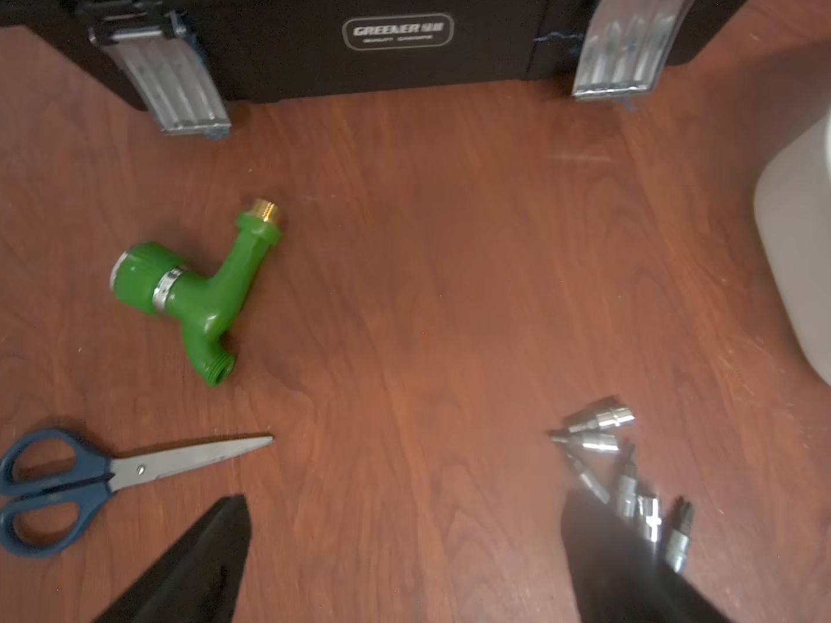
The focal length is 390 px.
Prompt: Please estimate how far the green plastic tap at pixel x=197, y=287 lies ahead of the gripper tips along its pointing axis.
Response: 14.3 centimetres.

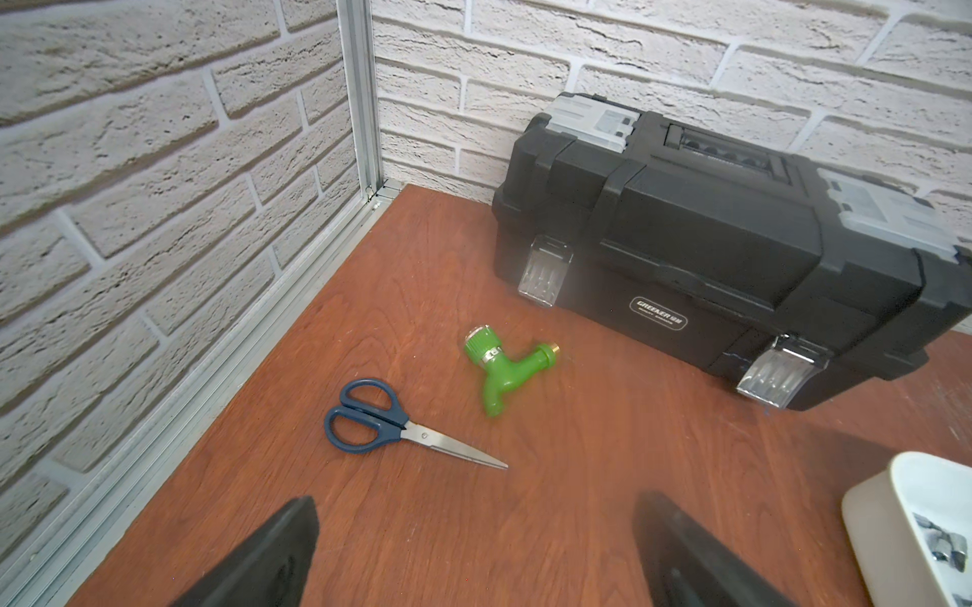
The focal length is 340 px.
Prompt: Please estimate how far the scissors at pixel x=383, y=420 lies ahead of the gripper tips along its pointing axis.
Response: 17.3 centimetres.

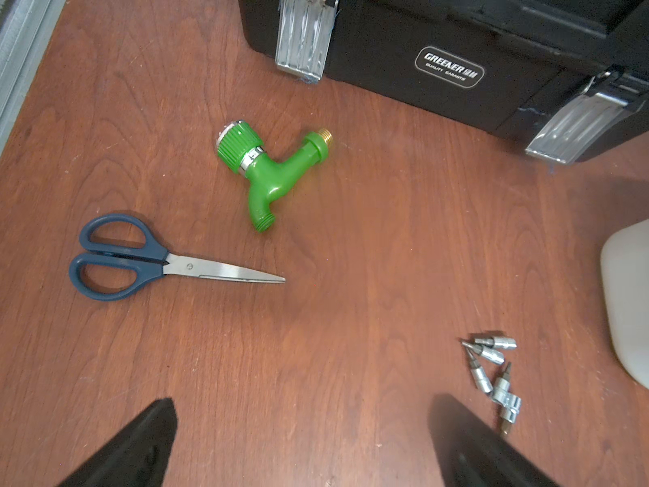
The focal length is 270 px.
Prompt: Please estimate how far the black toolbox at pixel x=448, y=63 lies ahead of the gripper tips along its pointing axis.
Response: 22.0 centimetres.

